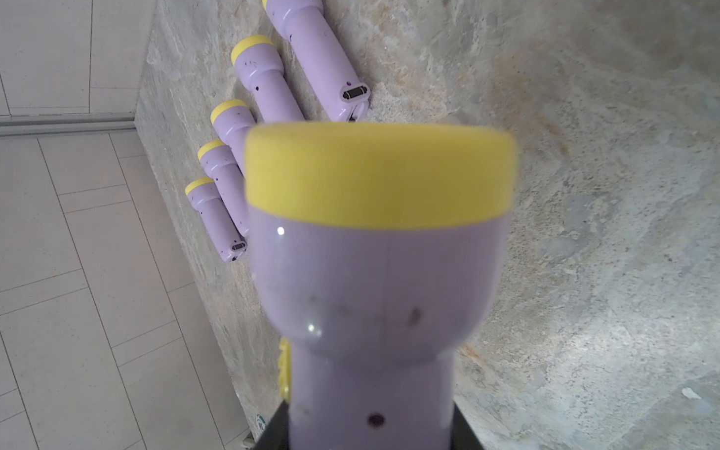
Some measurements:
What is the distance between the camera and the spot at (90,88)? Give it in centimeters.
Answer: 65.9
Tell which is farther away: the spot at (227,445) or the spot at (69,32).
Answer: spot at (227,445)
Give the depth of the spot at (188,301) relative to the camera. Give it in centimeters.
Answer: 78.2
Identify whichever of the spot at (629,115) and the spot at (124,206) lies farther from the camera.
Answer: spot at (124,206)
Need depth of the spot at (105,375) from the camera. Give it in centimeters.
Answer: 65.2
